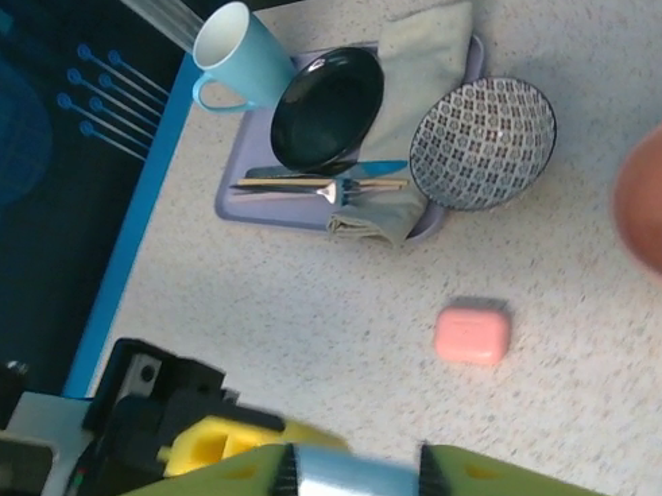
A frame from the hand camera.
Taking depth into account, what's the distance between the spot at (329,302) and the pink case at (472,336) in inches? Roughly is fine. 6 inches.
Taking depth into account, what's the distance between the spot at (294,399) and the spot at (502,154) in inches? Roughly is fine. 12 inches.
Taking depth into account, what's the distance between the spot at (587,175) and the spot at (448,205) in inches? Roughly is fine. 5 inches.
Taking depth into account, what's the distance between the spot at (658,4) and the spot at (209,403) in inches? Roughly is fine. 19 inches.
